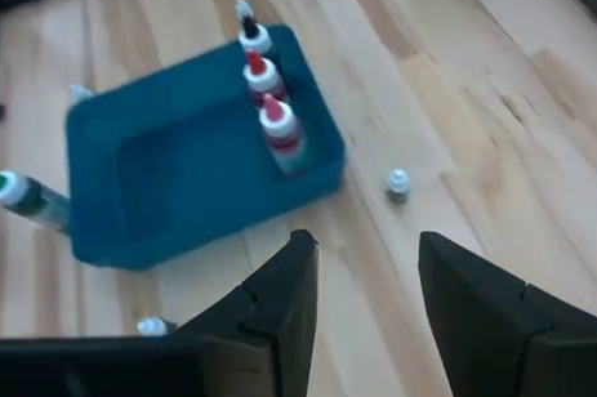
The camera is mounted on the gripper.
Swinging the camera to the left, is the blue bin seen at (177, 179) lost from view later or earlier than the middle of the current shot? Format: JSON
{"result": "later"}
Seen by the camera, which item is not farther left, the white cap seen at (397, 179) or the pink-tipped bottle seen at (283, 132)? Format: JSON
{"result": "the white cap"}
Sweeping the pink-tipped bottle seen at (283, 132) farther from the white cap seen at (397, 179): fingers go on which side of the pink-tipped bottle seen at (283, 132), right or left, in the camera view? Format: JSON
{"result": "right"}
